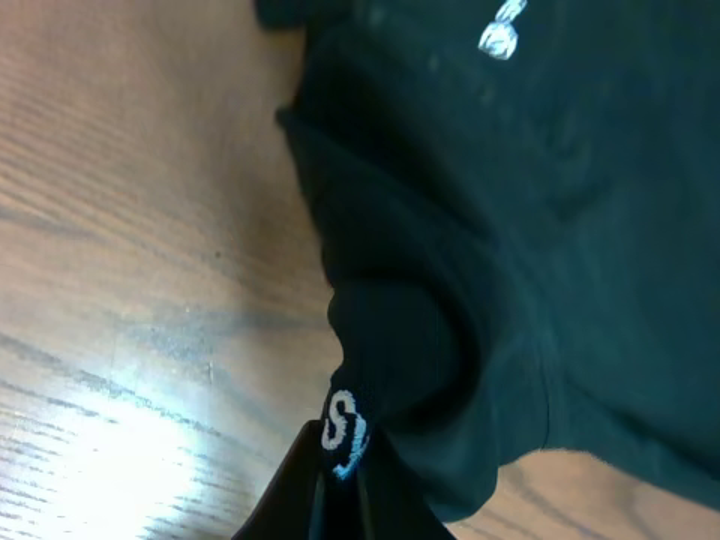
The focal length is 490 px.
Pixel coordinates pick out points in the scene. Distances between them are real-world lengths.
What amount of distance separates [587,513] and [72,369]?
323mm

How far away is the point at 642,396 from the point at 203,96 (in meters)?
0.32

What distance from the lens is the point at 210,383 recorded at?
26.2 cm

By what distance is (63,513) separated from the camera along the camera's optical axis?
0.24 m

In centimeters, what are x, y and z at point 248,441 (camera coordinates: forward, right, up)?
(26.5, -6.2, -9.5)

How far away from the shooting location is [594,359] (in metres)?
0.31

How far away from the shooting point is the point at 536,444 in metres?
0.30

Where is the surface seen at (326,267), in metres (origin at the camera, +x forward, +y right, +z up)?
(0.280, -0.020, 0.001)

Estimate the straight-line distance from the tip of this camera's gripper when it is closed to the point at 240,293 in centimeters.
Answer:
18.6

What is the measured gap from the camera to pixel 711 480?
1.063 ft

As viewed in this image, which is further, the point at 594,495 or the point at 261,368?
the point at 594,495

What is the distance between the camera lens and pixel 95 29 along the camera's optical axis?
25.7cm

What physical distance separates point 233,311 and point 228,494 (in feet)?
0.33

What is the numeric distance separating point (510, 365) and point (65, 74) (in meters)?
0.29

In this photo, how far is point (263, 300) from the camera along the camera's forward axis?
0.894ft

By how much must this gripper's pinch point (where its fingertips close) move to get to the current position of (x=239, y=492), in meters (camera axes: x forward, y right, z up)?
(0.167, -0.060, -0.088)

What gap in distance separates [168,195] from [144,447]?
0.446 feet

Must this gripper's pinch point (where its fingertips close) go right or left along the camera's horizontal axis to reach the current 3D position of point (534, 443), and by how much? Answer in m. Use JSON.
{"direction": "right", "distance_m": 0.112}

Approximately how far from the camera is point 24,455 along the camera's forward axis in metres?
0.23

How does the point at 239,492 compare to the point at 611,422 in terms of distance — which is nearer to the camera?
the point at 239,492

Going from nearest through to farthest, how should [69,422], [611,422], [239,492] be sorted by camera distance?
[69,422]
[239,492]
[611,422]

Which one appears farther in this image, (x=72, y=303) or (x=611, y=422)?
(x=611, y=422)

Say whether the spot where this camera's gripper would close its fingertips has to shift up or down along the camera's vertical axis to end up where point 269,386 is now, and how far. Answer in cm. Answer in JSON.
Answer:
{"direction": "down", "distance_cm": 3.1}

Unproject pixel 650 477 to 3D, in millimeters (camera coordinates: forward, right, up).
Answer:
(326, 188, -135)

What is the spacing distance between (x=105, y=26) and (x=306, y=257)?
0.554ft

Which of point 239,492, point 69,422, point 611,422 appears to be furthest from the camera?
point 611,422

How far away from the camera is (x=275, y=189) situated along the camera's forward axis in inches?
10.96
